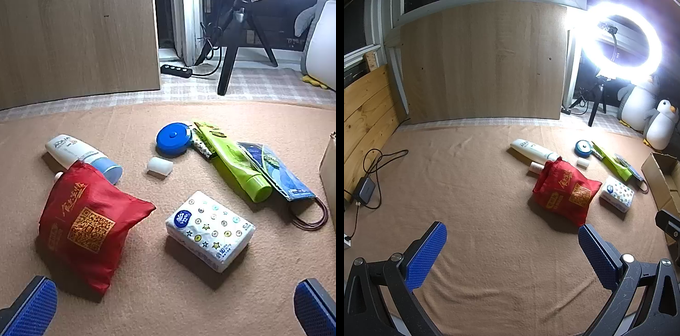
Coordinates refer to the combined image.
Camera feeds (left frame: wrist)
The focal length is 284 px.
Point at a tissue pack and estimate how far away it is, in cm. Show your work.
Location: (209, 230)
Edges: (180, 207), (241, 252)
Size in the image = sqrt((241 - 180)**2 + (252 - 207)**2) = 76 px
Actual size ~ 7.5 cm
Depth = focal length * actual size / size in the image = 284 * 7.5 / 76 = 28.0 cm
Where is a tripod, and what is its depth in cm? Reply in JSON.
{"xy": [237, 21], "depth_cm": 41.3}
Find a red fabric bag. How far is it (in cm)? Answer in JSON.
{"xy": [88, 224], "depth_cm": 25.4}
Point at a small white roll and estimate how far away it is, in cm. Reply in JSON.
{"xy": [159, 166], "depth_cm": 34.9}
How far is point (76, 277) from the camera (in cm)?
27.2
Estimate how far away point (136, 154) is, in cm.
38.2
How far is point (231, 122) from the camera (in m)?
0.41
